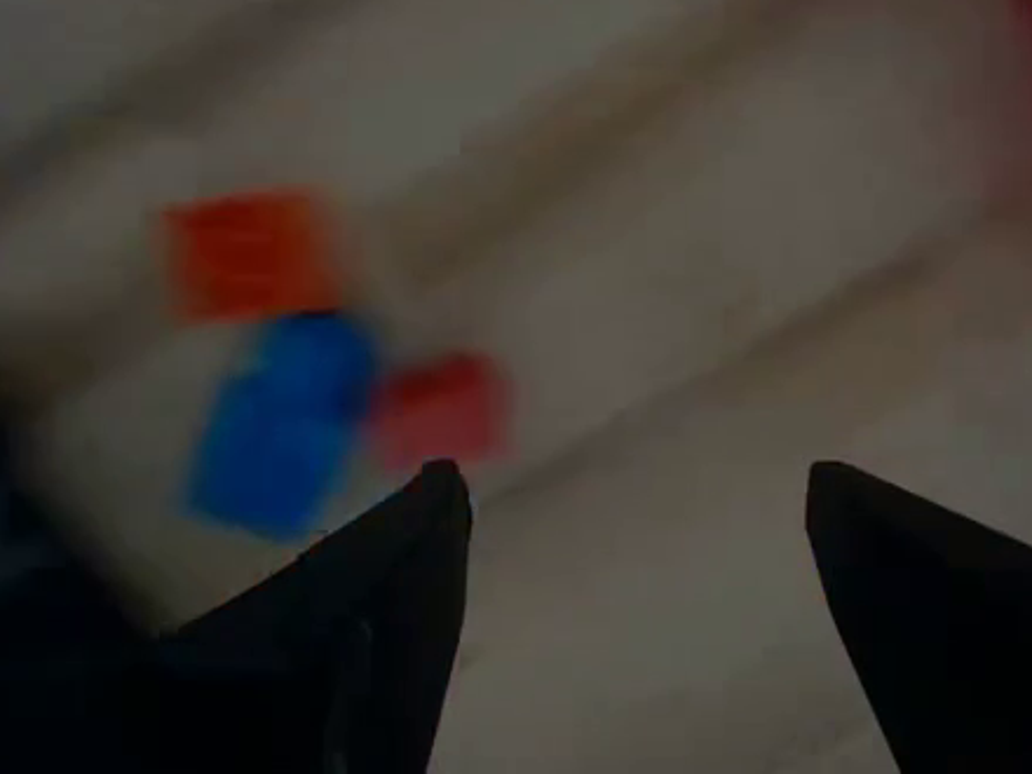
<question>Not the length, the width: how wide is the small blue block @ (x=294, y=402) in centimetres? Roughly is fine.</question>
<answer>~4 centimetres.</answer>
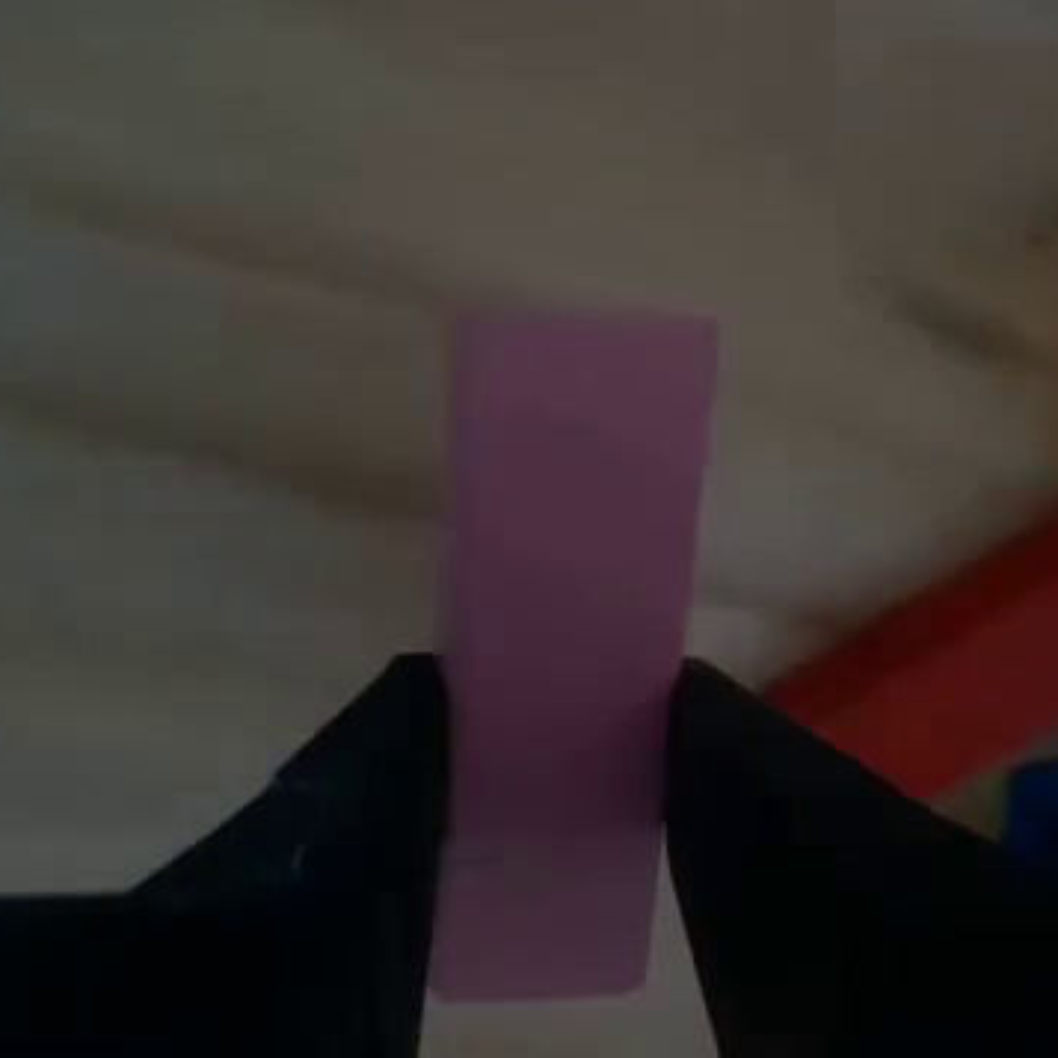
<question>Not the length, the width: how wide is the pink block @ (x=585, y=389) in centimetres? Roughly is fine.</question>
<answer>~2 centimetres.</answer>
